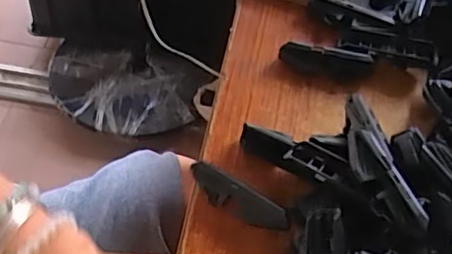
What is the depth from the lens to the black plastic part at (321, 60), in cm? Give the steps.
Edge pixels: (278, 53), (374, 66)
True span across the line of sight ≈ 7.6 cm
Apparent span = √((374 - 278)² + (66 - 53)²) = 97 px
Focal length ≈ 560 px
Distance = focal length × true span / apparent span = 560 × 7.6 / 97 = 43.9 cm
